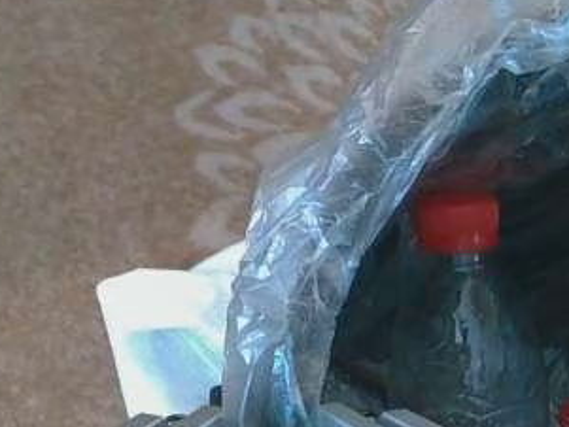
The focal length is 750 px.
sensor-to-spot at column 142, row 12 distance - 59 cm
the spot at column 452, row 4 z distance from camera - 18 cm
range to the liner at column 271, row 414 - 17 cm
